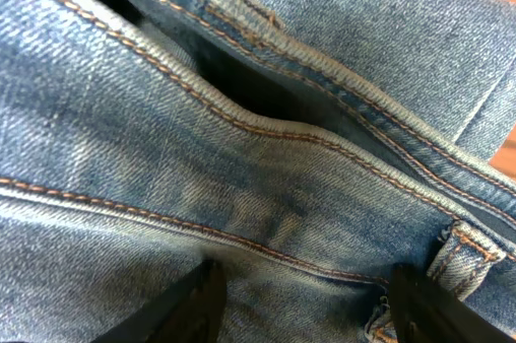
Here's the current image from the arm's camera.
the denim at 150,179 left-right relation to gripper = left
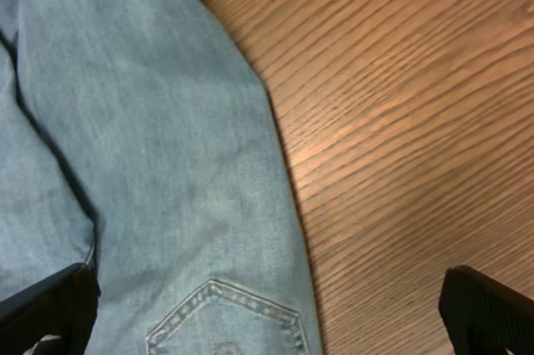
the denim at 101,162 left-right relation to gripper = left
